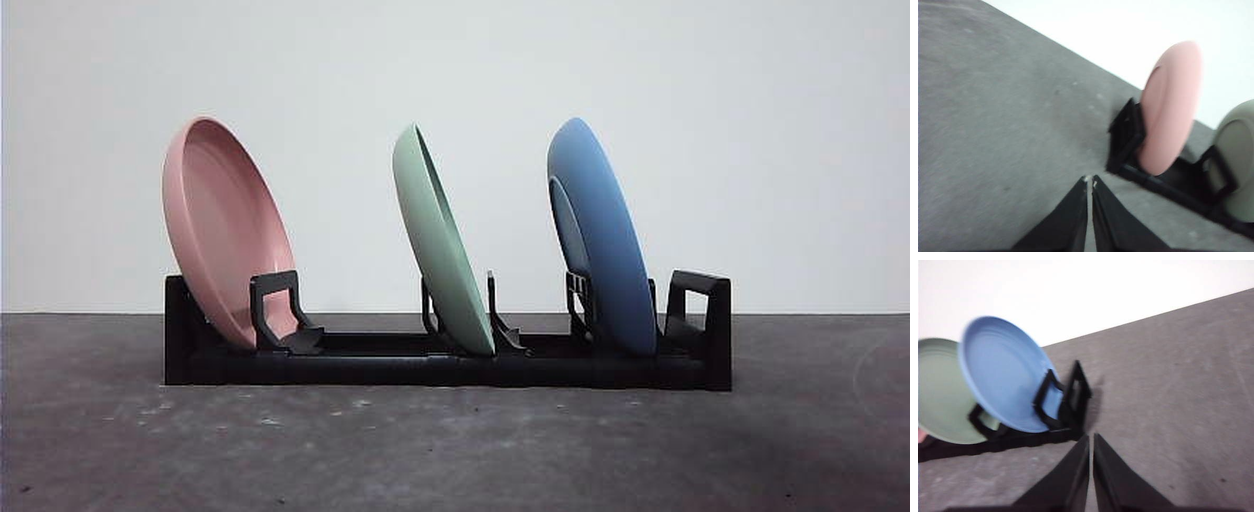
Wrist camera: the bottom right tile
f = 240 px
L/R of the blue plate located at x=1004, y=373 w.r.t. gripper = left
measured fingertip distance to the green plate located at x=941, y=391 (cm) = 37.4
